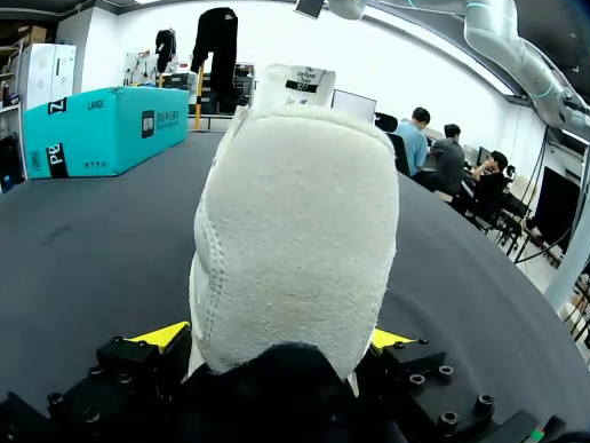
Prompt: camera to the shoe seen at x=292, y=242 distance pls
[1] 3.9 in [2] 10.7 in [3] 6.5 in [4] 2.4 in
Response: 4

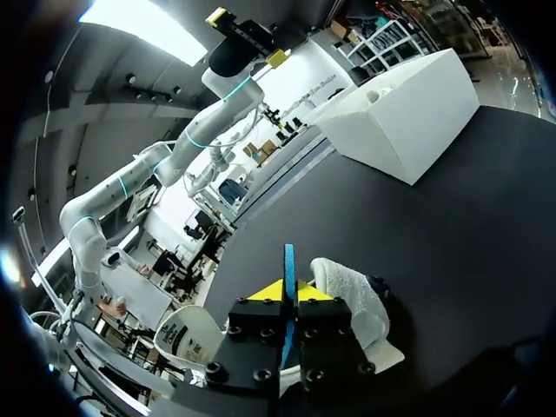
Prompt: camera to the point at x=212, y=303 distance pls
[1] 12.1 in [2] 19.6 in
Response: 2

